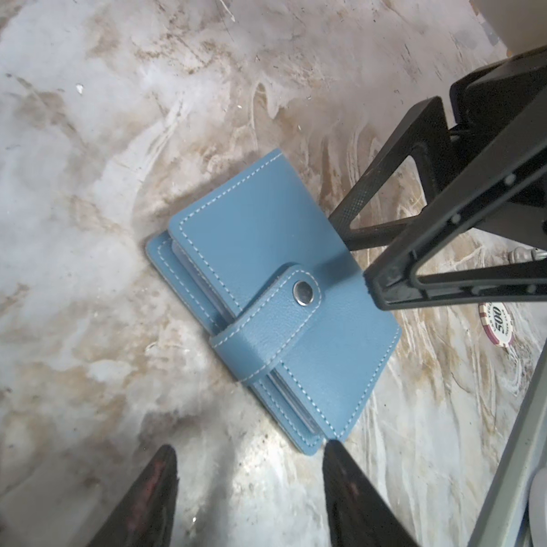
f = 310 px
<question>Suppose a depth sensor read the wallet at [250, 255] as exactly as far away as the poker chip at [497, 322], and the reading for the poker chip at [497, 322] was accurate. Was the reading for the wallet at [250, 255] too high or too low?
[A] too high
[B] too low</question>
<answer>A</answer>
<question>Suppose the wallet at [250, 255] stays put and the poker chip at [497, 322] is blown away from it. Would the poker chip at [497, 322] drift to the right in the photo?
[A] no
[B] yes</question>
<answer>B</answer>
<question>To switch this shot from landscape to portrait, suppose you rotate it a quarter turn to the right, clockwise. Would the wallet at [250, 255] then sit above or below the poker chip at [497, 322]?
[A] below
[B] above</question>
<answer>B</answer>
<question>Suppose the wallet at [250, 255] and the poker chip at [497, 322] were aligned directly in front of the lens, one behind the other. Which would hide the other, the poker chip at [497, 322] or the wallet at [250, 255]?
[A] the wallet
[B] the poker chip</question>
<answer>A</answer>
